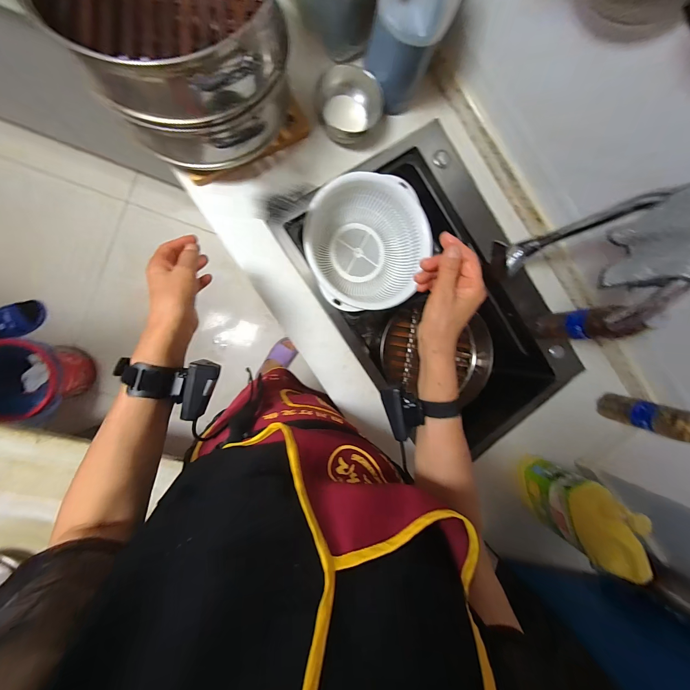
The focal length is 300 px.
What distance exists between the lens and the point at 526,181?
25.54 inches

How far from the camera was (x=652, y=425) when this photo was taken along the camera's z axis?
61.0 centimetres

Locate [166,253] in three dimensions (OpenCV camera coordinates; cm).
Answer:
(-22.7, -11.6, 38.4)

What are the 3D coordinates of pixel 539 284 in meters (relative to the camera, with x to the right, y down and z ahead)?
(0.476, -0.149, 0.741)

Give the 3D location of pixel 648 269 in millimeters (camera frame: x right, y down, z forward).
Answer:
(372, -92, 370)

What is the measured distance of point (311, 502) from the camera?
256 millimetres

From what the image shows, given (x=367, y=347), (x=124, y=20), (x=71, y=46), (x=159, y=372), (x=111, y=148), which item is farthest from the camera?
(x=111, y=148)

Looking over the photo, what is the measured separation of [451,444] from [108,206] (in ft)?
5.041

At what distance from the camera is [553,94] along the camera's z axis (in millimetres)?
539

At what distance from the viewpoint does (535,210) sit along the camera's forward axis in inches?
25.69

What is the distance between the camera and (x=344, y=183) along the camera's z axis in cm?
59.5

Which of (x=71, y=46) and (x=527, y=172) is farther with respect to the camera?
(x=527, y=172)

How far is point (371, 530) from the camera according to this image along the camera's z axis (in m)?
0.247

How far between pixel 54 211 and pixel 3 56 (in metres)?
0.612

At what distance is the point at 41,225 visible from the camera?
3.995 ft

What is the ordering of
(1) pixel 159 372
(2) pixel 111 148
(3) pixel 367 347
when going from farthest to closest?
1. (2) pixel 111 148
2. (3) pixel 367 347
3. (1) pixel 159 372

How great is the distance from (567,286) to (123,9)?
0.940m

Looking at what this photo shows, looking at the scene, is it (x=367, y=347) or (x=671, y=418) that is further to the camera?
(x=367, y=347)

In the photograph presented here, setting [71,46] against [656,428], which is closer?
[71,46]

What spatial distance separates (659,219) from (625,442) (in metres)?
0.540

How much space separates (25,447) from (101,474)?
72.0 centimetres

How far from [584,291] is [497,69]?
1.594 feet

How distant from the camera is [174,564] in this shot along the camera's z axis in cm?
20.3
